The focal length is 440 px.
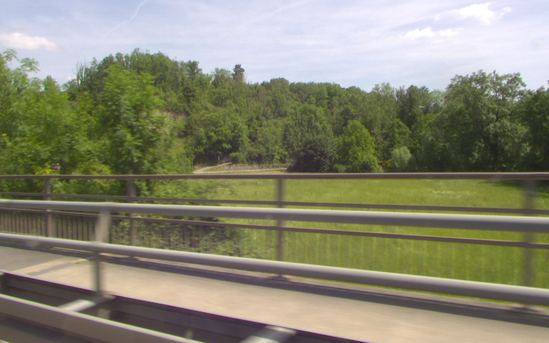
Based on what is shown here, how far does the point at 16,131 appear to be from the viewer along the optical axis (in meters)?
14.3

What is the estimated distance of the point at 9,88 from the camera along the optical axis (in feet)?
43.8

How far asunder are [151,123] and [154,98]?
664 millimetres

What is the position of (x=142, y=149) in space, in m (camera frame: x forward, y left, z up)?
(12.02, 3.64, 0.57)

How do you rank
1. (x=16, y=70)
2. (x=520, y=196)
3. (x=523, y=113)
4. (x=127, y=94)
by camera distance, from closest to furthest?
1. (x=127, y=94)
2. (x=16, y=70)
3. (x=520, y=196)
4. (x=523, y=113)

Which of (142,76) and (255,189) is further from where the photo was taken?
(255,189)

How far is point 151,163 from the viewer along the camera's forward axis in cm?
1227

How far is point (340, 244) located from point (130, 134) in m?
17.8

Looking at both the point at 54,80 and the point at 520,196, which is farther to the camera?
the point at 520,196

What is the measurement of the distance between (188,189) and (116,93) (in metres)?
2.97

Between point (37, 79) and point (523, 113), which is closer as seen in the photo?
point (37, 79)

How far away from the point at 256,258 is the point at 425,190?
184 feet

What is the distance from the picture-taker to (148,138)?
1171cm

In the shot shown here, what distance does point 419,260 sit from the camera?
22.4 metres

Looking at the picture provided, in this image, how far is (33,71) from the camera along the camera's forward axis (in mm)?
14779

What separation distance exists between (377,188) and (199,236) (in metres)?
56.4

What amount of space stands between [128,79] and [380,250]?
698 inches

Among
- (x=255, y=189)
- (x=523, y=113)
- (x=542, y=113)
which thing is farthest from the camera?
(x=523, y=113)

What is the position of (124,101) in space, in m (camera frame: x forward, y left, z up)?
(10.97, 3.78, 1.69)

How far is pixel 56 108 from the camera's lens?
40.2 feet

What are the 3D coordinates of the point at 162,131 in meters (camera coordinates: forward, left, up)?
(11.85, 3.04, 1.05)

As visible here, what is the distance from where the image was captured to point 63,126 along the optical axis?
517 inches

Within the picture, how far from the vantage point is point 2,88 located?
13.3 meters
